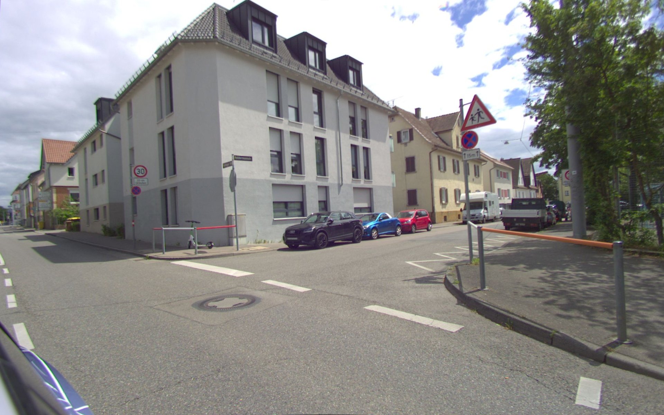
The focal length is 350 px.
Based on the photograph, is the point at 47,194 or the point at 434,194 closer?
the point at 434,194

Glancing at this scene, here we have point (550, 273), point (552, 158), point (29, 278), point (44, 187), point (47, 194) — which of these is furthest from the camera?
point (44, 187)

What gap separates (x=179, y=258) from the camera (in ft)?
40.3

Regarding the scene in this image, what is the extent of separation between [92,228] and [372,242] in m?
27.2

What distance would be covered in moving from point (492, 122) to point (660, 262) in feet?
13.6

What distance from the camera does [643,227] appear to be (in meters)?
8.46

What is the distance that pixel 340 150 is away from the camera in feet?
71.8

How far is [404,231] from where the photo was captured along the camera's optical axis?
68.7ft

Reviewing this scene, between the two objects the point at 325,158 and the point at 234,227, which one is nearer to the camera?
the point at 234,227

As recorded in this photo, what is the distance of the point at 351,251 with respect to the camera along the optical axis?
12.6 meters

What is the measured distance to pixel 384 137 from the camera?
87.1 ft

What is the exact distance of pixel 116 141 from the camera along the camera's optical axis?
2725 cm

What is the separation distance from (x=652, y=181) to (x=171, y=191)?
1758 cm

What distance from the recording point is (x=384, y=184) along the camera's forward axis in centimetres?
2607

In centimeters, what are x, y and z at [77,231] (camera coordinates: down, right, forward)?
(244, -2496, 3461)

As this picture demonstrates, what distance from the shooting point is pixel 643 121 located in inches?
310

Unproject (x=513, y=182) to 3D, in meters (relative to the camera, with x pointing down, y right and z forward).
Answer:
(-4.38, 34.77, 64.21)

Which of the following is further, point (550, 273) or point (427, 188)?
point (427, 188)

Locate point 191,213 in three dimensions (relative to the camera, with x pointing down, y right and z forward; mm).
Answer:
(287, -5867, 14901)

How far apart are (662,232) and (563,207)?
26.9m

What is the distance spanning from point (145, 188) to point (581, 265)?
63.9 ft

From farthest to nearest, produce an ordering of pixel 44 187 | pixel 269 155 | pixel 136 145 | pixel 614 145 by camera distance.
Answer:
pixel 44 187 → pixel 136 145 → pixel 269 155 → pixel 614 145

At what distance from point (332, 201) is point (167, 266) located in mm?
11574
